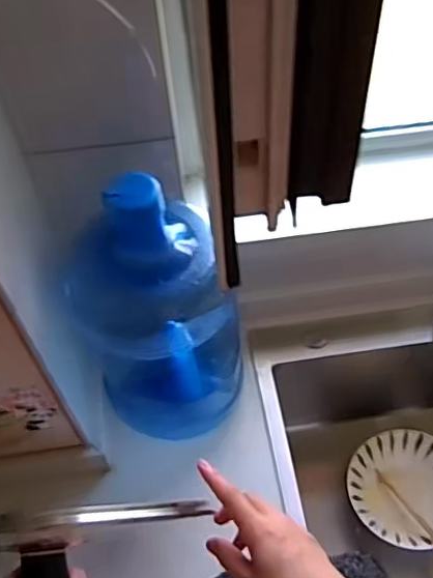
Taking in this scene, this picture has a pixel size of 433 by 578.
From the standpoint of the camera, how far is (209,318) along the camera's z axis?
65.8cm

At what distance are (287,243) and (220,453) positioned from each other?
43.2 cm

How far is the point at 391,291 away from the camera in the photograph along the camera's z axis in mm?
1029

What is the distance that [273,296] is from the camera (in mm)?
1107

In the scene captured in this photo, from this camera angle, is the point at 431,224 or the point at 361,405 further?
the point at 361,405

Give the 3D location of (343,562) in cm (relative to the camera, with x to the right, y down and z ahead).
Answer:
(19.0, 40.9, 80.8)

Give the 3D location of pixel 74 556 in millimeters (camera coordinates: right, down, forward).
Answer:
(-143, 269, 559)

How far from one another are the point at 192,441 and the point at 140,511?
0.966 ft

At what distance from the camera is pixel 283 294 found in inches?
43.37

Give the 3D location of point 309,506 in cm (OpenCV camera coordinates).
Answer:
(16.8, 39.1, 99.3)

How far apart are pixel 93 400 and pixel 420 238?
23.02 inches

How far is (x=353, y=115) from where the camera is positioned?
23.6 cm

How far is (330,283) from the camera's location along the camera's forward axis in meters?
1.07

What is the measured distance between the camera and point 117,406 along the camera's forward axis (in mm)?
781

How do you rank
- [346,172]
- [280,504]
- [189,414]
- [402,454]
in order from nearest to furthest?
[346,172] < [280,504] < [189,414] < [402,454]

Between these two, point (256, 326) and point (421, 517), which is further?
point (256, 326)

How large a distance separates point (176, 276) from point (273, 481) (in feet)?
1.05

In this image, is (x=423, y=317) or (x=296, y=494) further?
(x=423, y=317)

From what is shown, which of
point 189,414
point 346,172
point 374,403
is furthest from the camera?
point 374,403

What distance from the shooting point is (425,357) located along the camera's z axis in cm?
99.4

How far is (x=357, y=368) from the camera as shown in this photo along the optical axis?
105.0 centimetres

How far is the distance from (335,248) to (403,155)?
0.52 metres

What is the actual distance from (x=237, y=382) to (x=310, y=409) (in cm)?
33.7
